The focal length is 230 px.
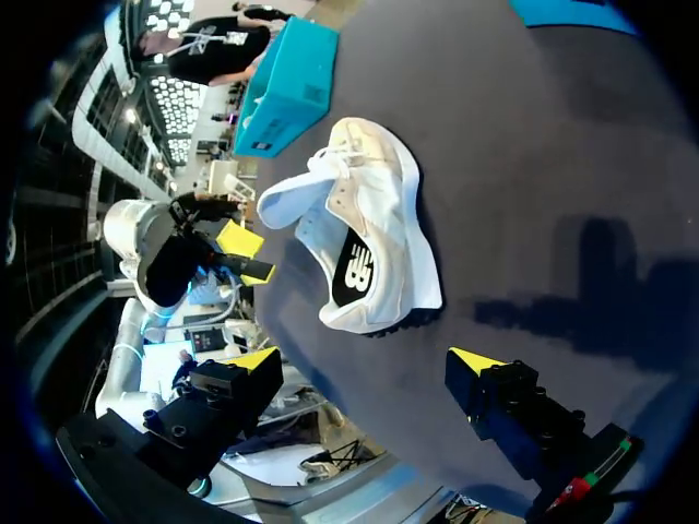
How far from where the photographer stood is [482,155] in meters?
0.191

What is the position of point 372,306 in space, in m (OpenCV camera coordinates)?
(0.007, 0.033, 0.199)

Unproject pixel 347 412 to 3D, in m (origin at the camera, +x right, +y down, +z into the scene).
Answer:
(-0.035, 0.299, 0.411)

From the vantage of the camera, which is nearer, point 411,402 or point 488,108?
point 488,108

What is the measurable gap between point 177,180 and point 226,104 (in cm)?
293.8

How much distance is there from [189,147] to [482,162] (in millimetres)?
8253

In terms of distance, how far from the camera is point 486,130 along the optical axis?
181 millimetres

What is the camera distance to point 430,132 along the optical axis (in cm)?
23.4

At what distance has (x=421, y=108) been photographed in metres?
0.237

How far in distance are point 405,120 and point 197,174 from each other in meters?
8.104

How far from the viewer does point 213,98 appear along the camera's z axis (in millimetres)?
4624

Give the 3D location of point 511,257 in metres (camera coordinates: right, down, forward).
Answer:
(0.136, -0.011, 0.182)

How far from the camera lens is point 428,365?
26.1cm

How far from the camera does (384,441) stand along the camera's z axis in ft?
1.075

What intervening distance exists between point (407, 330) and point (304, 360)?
374 mm

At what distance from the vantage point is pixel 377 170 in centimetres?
21.9

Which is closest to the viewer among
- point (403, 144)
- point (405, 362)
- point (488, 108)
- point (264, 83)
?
point (488, 108)

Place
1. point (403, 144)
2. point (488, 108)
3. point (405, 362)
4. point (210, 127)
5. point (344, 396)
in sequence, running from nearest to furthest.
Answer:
1. point (488, 108)
2. point (403, 144)
3. point (405, 362)
4. point (344, 396)
5. point (210, 127)

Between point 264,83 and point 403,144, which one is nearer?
point 403,144

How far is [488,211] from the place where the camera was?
19.6 centimetres

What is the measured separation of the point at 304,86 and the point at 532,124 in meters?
0.420

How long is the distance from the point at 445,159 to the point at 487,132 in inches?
2.37

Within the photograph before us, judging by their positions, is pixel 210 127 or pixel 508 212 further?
pixel 210 127
